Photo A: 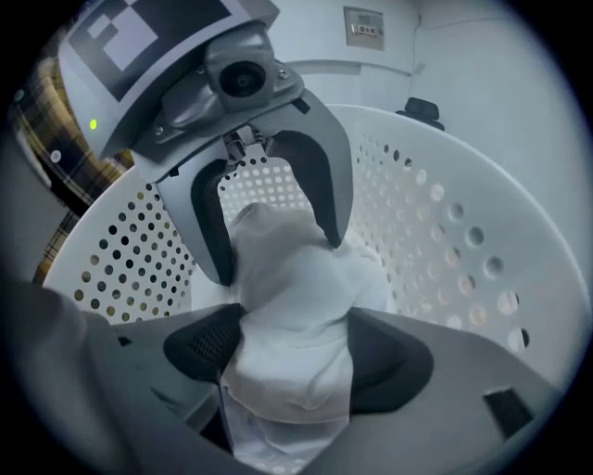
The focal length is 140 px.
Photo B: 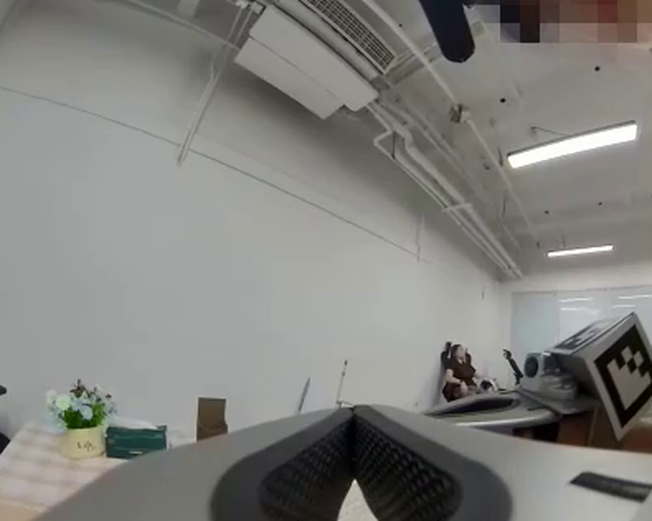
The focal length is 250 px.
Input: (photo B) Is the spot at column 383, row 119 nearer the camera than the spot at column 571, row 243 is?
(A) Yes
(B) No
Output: A
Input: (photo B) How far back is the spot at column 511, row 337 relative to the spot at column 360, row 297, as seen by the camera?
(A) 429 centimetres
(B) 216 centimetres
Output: B
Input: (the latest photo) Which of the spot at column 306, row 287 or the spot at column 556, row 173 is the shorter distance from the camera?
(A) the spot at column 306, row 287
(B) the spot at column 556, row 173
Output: A
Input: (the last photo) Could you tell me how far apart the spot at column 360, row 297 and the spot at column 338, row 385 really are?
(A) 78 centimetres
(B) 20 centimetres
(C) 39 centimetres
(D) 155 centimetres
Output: A
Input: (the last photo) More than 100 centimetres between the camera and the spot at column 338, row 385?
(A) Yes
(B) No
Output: A
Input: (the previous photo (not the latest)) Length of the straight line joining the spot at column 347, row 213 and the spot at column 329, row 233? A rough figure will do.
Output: 2 centimetres
